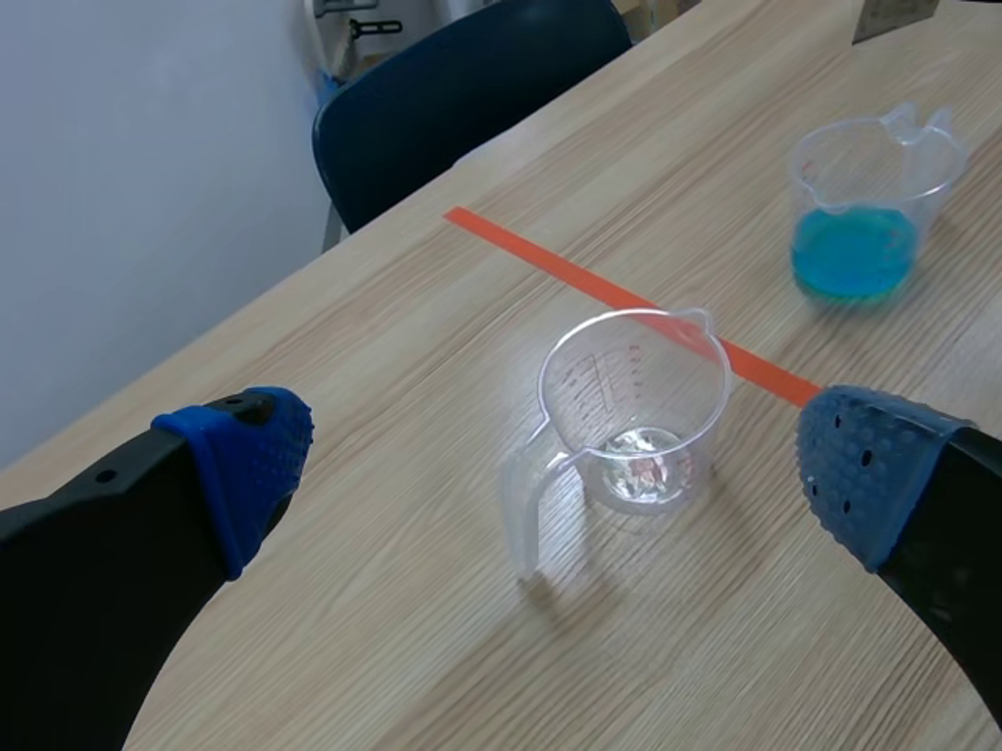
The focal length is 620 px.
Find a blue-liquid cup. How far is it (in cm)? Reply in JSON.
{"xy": [874, 179], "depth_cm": 42.2}
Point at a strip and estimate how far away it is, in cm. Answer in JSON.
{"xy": [749, 366], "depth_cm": 39.6}
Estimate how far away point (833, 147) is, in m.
0.405
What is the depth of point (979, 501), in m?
0.075
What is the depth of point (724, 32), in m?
0.702
